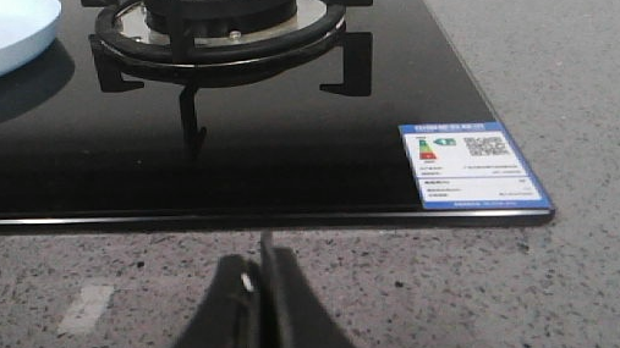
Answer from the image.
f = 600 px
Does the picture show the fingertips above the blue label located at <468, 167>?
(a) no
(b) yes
a
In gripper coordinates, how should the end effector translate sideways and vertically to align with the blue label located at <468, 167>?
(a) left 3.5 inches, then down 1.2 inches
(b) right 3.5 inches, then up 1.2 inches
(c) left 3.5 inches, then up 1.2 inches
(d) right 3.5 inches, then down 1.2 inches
d
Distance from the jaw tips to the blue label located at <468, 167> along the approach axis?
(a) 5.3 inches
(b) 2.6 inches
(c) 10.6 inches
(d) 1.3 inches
a
